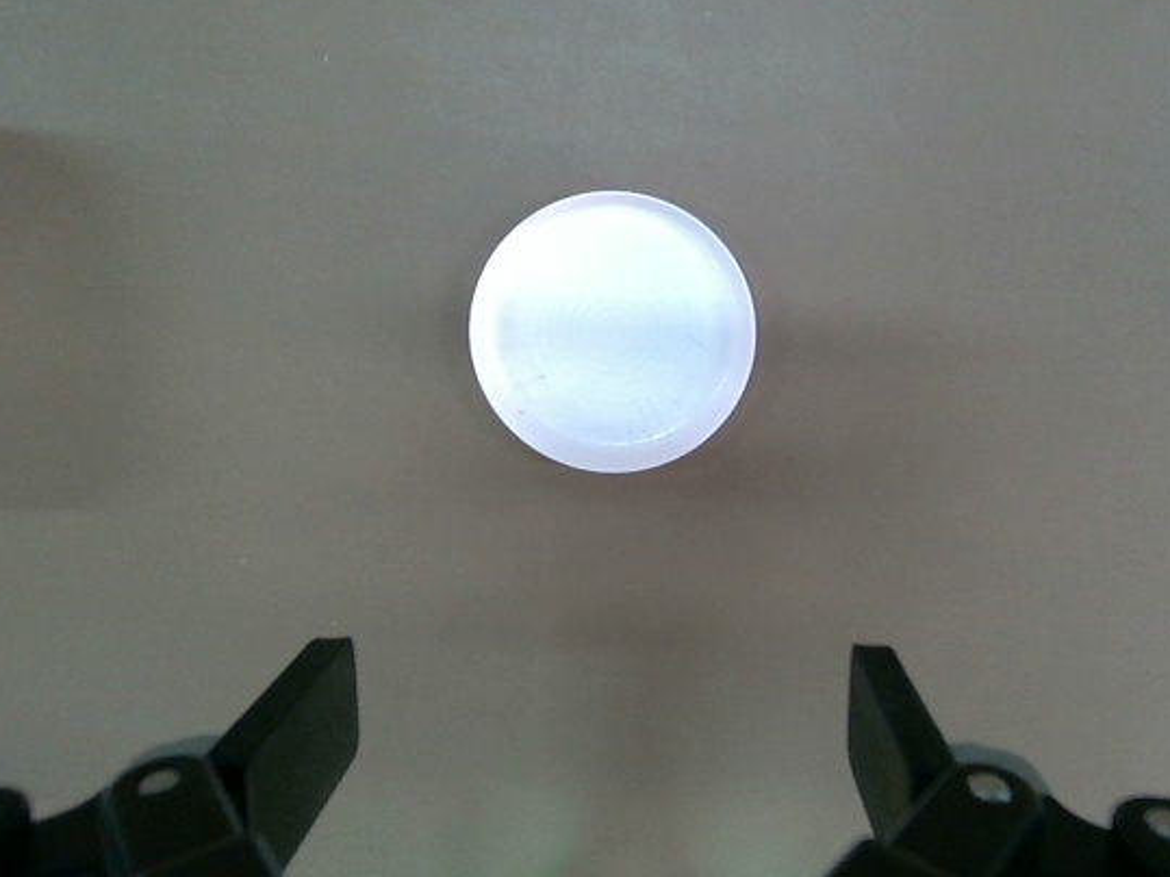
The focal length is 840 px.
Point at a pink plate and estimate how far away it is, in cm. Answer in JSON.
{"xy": [615, 331], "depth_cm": 55.7}
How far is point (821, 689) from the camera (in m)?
0.618
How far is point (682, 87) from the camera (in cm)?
52.9
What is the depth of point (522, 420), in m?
0.563
